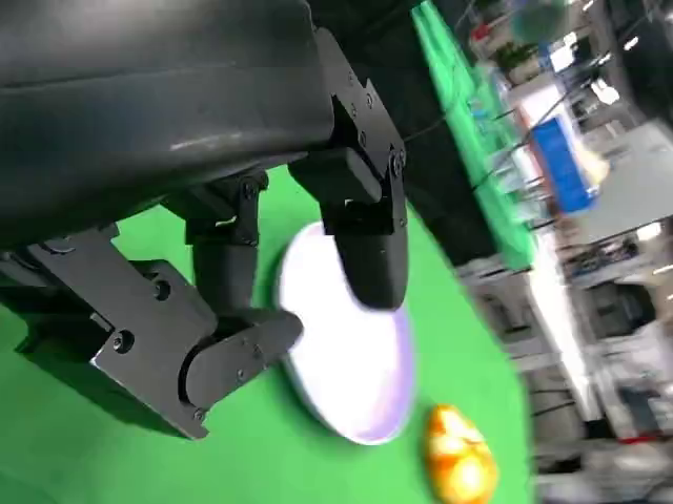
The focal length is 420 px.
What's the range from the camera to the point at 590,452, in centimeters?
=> Its depth is about 210.2 cm.
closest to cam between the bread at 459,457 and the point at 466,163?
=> The bread at 459,457, I think.
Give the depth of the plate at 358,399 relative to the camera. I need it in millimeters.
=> Approximately 361 mm.
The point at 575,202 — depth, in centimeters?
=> 98.4 cm or so.
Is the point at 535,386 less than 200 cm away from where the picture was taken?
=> No.
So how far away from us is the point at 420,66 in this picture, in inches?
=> I'd say 32.3 in.
